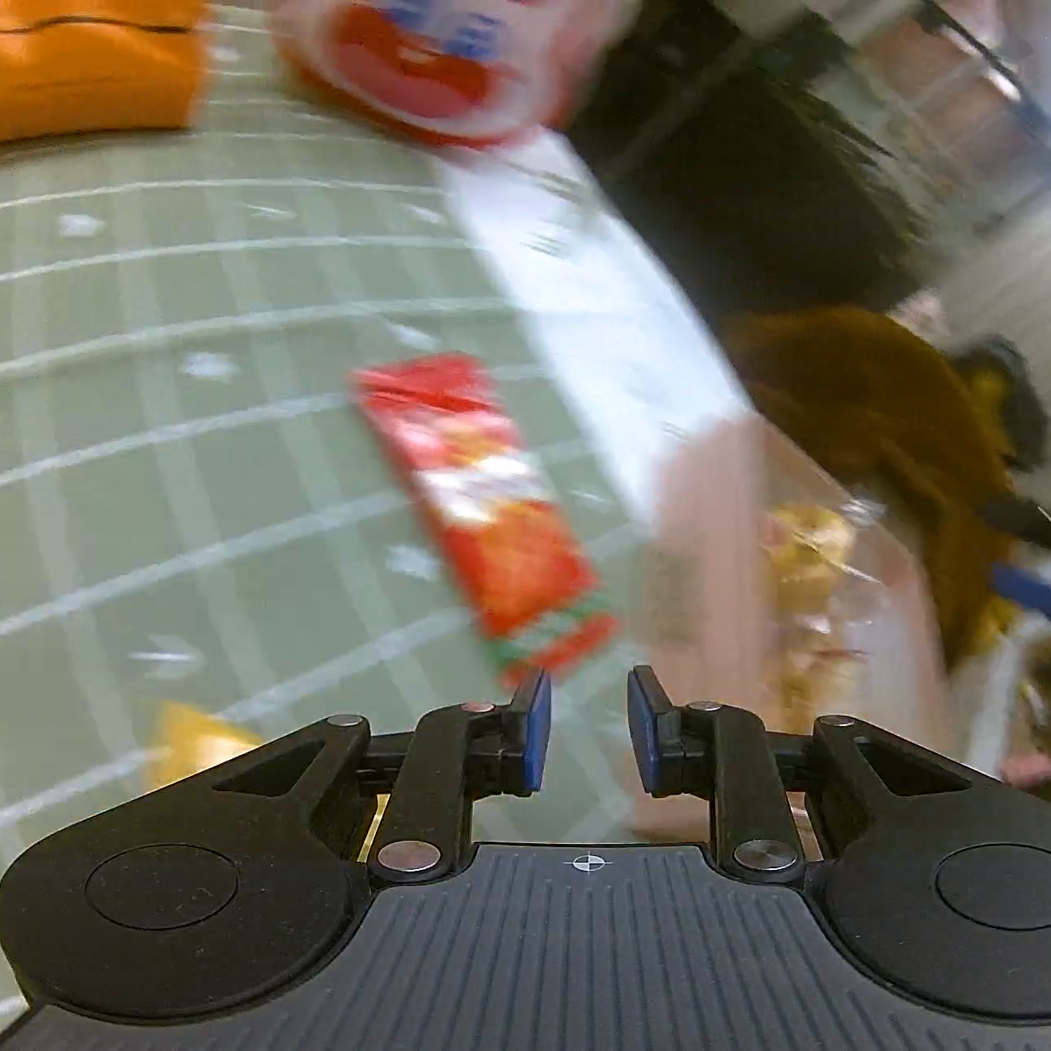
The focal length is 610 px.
Question: Sharing only one half of the picture, right or left, which half would mostly show the pink box at <706, 559>?
Answer: right

Question: Keeping the red snack packet at <496, 510> visible while masking the yellow packet at <189, 740>, from which side of the image should a card slide in: left or right?
Answer: left

Question: With sorted(objs, key=lambda o: -o.x), would the pink box at <706, 559> appear after or before a detection at the image's centre column?
Answer: before

Question: A tight bounding box around the red snack packet at <496, 510> must grow to also include the yellow packet at <189, 740>. Which side edge has to be pushed outward, the left or right one?
Answer: left

